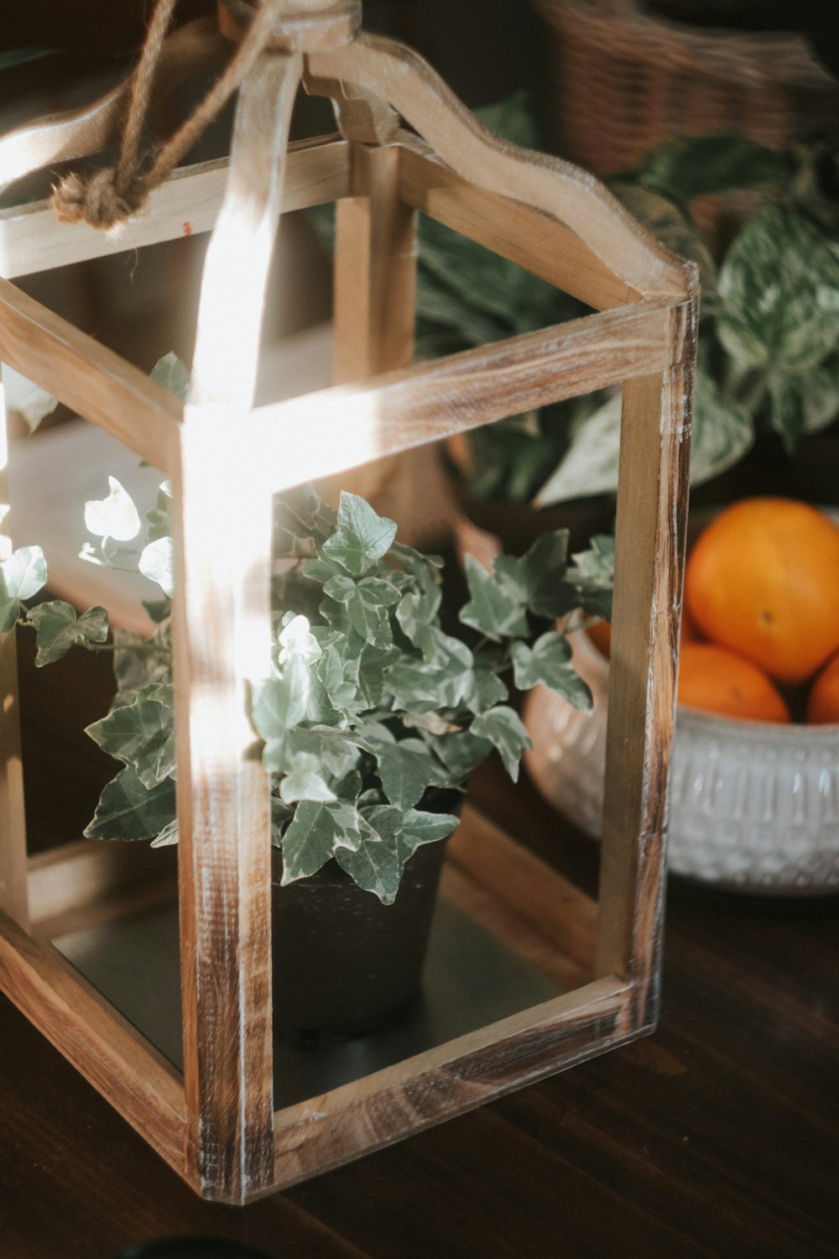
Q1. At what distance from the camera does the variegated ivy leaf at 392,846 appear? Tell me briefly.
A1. 99 centimeters.

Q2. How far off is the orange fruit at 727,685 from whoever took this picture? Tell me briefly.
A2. Approximately 116 centimeters.

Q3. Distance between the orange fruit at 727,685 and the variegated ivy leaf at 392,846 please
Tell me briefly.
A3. It comes to 24 centimeters.

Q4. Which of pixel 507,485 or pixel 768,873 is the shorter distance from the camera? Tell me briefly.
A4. Pixel 768,873, I think.

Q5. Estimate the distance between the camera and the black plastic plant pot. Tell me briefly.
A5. I'd estimate 104 centimeters.

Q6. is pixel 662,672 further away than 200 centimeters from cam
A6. no

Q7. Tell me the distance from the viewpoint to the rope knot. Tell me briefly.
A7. 93 centimeters, roughly.

